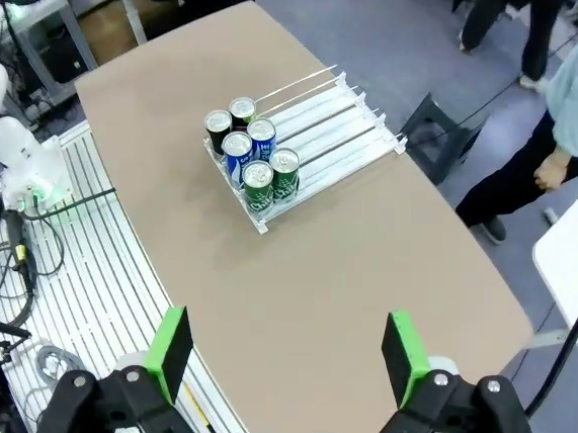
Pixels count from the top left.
distance camera the point at (282, 167)
Report lengths in cm. Digits only.
=> 61.1
Distance from camera to the point at (552, 141) minus distance to the point at (231, 217): what is it in cm? Digits only.
=> 15.3
Need the closer of the point at (99, 85) and the point at (500, 133) to the camera.
=> point at (99, 85)
What's the length of the vector from the point at (99, 85) to the point at (500, 133) in cm? Digits only.
=> 211.3
